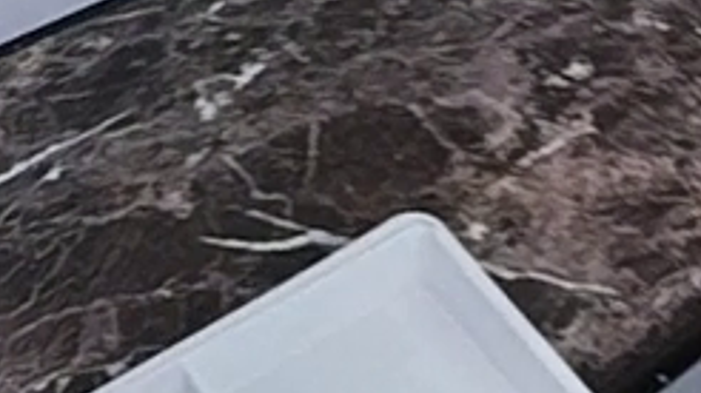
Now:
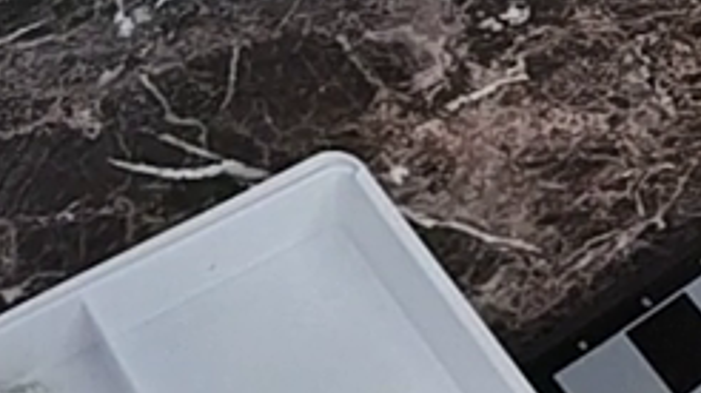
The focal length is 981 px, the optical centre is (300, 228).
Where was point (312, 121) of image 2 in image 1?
[391, 187]
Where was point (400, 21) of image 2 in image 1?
[469, 86]
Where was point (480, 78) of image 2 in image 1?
[548, 133]
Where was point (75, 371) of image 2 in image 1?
out of view
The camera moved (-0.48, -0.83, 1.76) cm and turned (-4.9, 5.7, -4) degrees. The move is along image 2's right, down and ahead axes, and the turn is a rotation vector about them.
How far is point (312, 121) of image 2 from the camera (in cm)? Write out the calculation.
In image 1: (391, 187)
Lens distortion: small
Corrected for the turn = (391, 187) rotated by (4.9, -5.7, 4) degrees = (299, 106)
Disparity in y = 106 - 121 = -15 px
Pixels from centre = 106 - 228 = -122 px
Depth = (focal length * move down - pixels from centre * move ahead) / disparity = (981 * (-0.83) - (-122) * 1.76) / (-15) = (-814.23 - (-214.72)) / (-15) = -599.51 / (-15) = 40.0 cm
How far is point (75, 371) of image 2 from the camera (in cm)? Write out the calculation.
In image 1: out of view, so can't triangulate
Depth: about 33.4 cm
